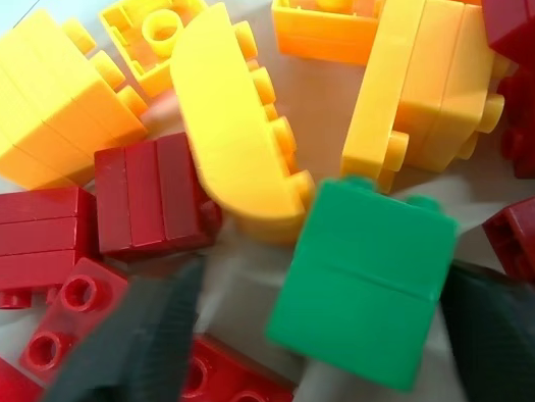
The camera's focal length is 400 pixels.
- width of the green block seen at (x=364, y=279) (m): 0.031
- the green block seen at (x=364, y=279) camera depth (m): 0.085
